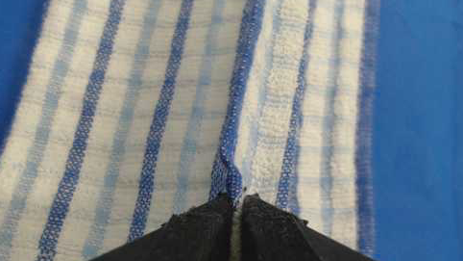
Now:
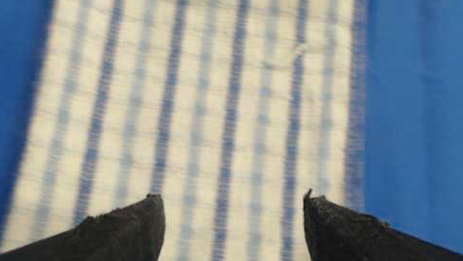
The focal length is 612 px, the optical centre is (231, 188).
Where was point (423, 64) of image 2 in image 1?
[452, 3]
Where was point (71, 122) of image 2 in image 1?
[78, 40]
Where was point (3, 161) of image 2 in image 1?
[3, 76]
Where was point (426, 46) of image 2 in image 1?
out of view
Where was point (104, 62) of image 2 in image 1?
out of view
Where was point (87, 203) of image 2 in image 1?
[93, 126]
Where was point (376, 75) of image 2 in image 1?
[402, 12]
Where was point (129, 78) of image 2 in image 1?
out of view
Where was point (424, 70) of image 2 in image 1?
[452, 11]
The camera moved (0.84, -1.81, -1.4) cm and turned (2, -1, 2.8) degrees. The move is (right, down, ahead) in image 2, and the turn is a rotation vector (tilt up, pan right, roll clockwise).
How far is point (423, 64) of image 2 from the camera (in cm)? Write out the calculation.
In image 1: (452, 3)
Lens distortion: small
Without the rotation = (452, 3) rotated by (-2, 1, -2.8) degrees = (453, 14)
Shift in y = 14 - 64 = -50 px
Pixels from centre = 14 - 188 = -174 px
Depth = (focal length * move down - pixels from centre * move ahead) / shift = (612 * (-1.81) - (-174) * (-1.4)) / (-50) = (-1107.72 - 243.6) / (-50) = -1351.32 / (-50) = 27.0 cm
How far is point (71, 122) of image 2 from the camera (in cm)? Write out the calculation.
In image 1: (78, 40)
Lens distortion: small
Without the rotation = (78, 40) rotated by (-2, 1, -2.8) degrees = (84, 70)
Shift in y = 70 - 122 = -52 px
Pixels from centre = 70 - 188 = -118 px
Depth = (focal length * move down - pixels from centre * move ahead) / shift = (612 * (-1.81) - (-118) * (-1.4)) / (-52) = (-1107.72 - 165.2) / (-52) = -1272.92 / (-52) = 24.5 cm
